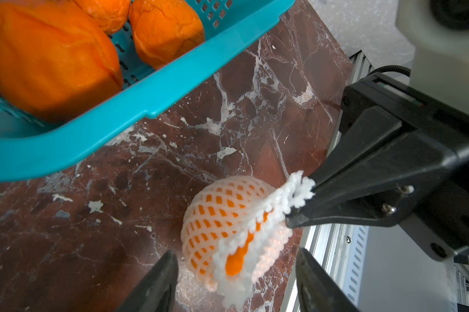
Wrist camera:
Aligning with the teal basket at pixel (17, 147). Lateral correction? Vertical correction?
Left by 2.9 inches, up by 2.4 inches

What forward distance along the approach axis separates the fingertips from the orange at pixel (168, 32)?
Approx. 4.5 inches

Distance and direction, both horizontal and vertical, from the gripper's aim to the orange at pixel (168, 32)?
Left by 2.1 inches, up by 3.9 inches

